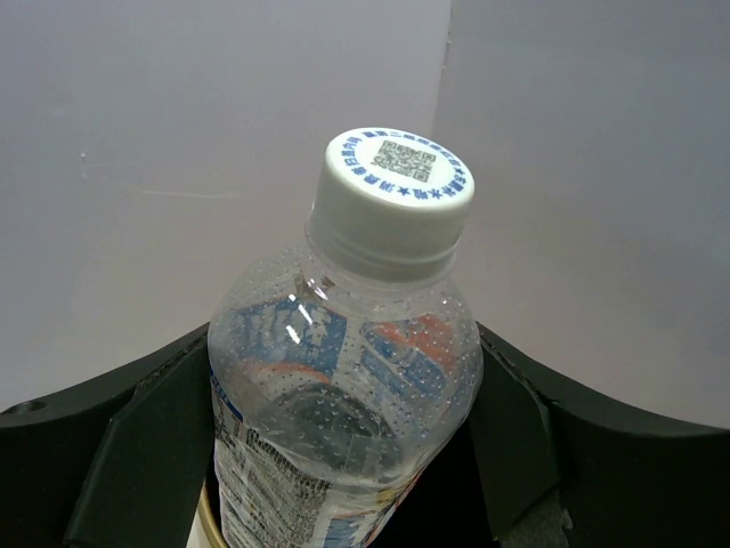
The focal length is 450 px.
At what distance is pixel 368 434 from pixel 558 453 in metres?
0.04

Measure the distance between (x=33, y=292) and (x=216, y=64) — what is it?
32.4 centimetres

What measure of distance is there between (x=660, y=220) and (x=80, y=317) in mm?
609

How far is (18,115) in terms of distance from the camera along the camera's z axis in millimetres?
420

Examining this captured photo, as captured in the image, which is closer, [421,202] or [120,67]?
[421,202]

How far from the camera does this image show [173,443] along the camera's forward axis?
0.10m

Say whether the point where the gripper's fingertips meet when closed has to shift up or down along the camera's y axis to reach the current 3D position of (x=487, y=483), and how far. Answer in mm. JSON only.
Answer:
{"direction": "down", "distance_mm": 36}

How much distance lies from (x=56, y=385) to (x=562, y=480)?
646 mm

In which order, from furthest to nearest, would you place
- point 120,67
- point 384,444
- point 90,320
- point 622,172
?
point 90,320 > point 120,67 > point 622,172 > point 384,444

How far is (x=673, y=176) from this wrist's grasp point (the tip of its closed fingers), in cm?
32.3

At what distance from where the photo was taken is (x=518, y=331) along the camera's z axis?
0.51 meters

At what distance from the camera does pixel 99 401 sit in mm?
79

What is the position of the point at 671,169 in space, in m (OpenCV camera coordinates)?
(0.235, -0.086, 0.340)

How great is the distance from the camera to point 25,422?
63 millimetres

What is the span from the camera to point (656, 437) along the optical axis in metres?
0.05

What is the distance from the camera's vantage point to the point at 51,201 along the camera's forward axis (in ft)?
1.52

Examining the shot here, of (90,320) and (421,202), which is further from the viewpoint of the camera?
(90,320)

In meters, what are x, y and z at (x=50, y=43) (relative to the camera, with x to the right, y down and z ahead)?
(-0.290, -0.218, 0.407)

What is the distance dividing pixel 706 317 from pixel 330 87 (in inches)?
17.41

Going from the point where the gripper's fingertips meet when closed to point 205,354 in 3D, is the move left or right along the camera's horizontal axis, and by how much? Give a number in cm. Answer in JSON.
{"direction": "left", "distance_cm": 3.6}

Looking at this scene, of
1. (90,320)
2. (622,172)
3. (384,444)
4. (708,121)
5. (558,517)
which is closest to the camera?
(558,517)

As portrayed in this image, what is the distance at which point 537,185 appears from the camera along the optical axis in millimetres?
458

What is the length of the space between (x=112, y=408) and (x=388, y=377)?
0.05 metres

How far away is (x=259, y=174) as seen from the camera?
1.782 feet

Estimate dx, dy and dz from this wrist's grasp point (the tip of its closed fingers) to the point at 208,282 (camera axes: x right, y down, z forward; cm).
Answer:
(-19.8, -1.4, 42.9)

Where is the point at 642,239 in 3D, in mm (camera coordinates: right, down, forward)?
(229, -34, 366)
